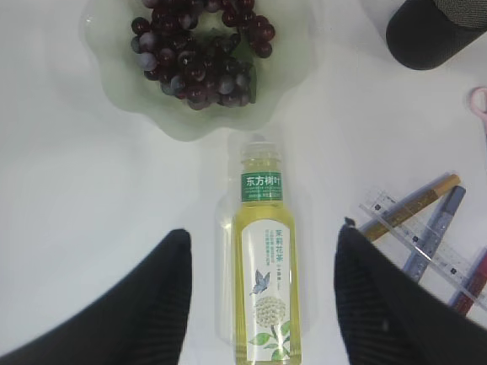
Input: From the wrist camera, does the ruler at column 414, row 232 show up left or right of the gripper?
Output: right
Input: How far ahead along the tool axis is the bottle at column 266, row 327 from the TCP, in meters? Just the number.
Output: 0.18
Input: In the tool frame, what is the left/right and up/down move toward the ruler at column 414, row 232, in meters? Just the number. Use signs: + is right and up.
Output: 0.16, -0.17
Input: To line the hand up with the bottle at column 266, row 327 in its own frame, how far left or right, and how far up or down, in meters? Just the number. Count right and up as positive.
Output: 0.01, -0.20
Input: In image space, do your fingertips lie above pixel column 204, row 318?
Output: yes
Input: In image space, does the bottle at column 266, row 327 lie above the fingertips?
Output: no
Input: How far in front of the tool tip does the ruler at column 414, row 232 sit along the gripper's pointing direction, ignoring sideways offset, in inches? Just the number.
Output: 11
